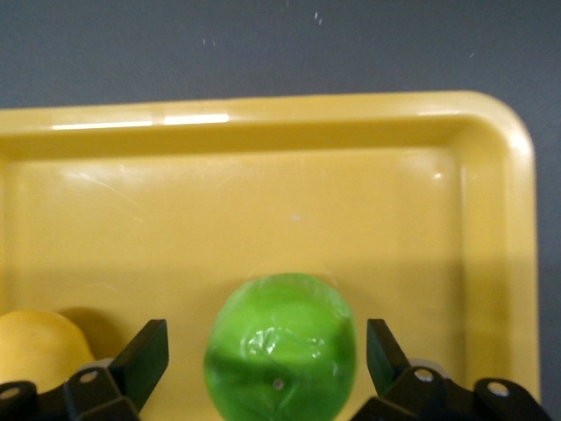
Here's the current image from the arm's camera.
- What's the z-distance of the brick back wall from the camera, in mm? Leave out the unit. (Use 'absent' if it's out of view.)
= absent
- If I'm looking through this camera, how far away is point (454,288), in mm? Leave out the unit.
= 201
